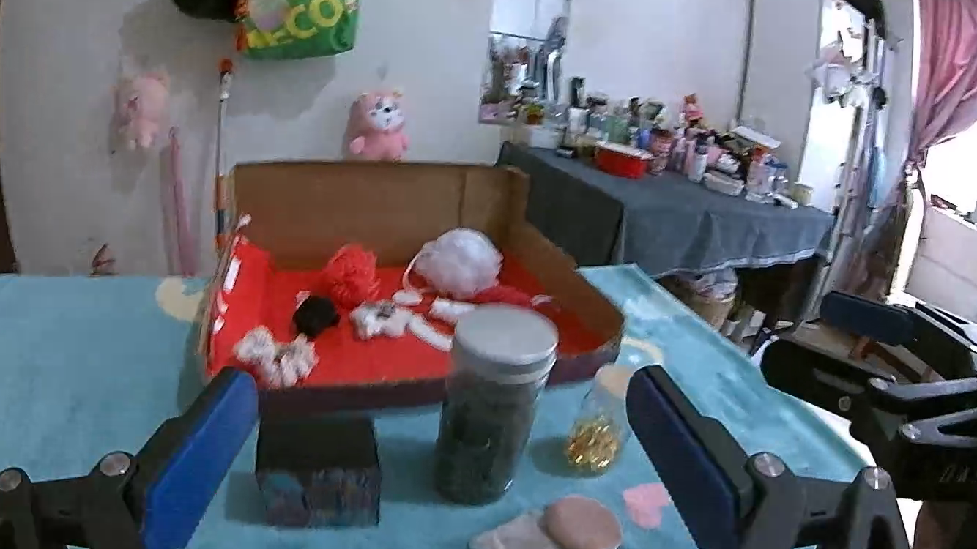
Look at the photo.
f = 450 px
How wide is the red puff at (348, 276), so I know how far to open the claw? (in cm) Just the number.

5.8

